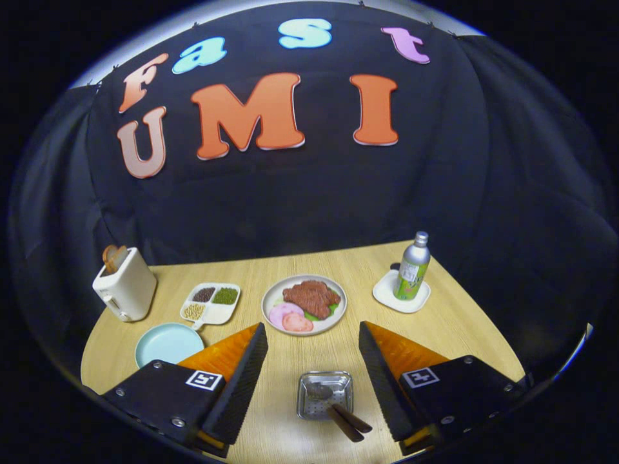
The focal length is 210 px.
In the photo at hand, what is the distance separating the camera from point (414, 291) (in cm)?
44.6

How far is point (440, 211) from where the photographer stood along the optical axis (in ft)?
2.357

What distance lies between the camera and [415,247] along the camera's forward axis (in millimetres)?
407

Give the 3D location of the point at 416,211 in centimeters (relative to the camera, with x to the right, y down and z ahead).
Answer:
(40.1, -9.1, 72.3)

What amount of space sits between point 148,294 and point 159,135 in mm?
642

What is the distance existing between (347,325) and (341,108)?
2.253 feet

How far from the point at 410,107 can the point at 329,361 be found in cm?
84.2

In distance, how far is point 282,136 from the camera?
59.0 centimetres

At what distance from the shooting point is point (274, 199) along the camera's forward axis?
70.6 centimetres

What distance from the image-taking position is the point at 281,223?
75.4cm

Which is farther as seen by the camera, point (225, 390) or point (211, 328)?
point (211, 328)

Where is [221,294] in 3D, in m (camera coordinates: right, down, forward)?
(-0.251, 0.202, 0.538)

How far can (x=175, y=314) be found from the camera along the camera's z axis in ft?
1.544

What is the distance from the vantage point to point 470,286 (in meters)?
0.833

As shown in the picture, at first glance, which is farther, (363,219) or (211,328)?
(363,219)

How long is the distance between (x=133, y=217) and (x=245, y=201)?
0.606 meters

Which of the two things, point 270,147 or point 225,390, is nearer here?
point 225,390
